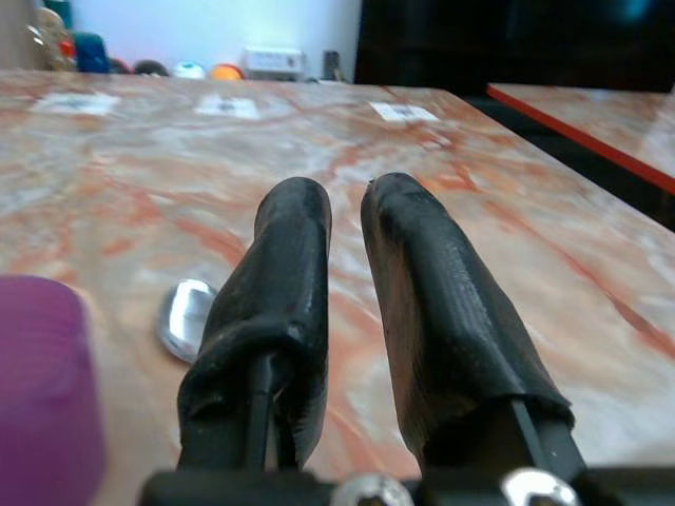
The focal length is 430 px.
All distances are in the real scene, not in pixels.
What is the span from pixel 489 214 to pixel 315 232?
14.85 inches

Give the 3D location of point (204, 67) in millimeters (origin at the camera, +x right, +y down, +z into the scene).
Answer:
(-369, -496, 1174)

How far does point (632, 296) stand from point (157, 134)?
52.3cm

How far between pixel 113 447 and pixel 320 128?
1.637ft

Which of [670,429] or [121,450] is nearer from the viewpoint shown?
[121,450]

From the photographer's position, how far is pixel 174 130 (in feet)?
1.788

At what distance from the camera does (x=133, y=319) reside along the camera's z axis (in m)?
0.253

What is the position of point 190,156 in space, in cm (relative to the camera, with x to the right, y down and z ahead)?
(-16.4, -10.1, 47.4)

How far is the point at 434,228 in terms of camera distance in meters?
0.070

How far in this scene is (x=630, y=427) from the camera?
21.7 centimetres

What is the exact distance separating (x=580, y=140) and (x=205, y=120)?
58.0 cm

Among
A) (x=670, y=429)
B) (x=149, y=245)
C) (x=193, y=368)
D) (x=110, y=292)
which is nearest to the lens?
(x=193, y=368)

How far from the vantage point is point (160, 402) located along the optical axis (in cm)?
20.9

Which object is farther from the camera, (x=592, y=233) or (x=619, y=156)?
(x=619, y=156)

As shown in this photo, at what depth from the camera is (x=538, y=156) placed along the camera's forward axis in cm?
57.8

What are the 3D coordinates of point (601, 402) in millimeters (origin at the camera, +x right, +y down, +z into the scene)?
(143, 84, 229)

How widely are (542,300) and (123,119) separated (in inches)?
21.57

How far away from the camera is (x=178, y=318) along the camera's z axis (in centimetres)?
25.0

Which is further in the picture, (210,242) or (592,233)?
(592,233)

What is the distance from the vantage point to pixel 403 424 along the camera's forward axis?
7.5 cm

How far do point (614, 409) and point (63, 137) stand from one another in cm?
58.2

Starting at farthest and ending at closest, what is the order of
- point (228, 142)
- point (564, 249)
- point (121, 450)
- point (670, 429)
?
point (228, 142) > point (564, 249) > point (670, 429) > point (121, 450)

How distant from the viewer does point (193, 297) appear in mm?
267
